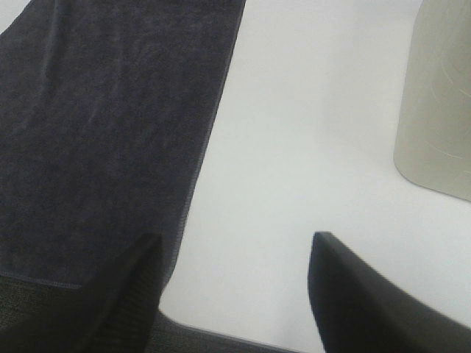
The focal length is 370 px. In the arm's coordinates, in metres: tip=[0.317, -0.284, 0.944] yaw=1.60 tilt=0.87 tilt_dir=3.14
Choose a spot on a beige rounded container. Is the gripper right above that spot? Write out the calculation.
Beige rounded container: pixel (432, 152)
Spot straight below the gripper: (220, 326)
Gap right in the image ≈ 0.192 m
Gap up in the image ≈ 0.141 m
Image right, in the arm's axes = (cos(yaw), sin(yaw)) = (cos(1.60), sin(1.60)) = (-0.029, 1.000)
Image up, in the arm's axes = (-sin(yaw), cos(yaw)) = (-1.000, -0.029)
Move = gap right × image right + gap up × image up = 0.192 × (-0.029, 1.000) + 0.141 × (-1.000, -0.029) = (-0.147, 0.188) m
Goal = tip + move = (0.317, -0.284) + (-0.147, 0.188) = (0.170, -0.096) m
Length of the move = √((-0.147)² + 0.188²) = 0.239 m
Lined up (within 0.02 m)? 0.239 ≥ 0.02, so no
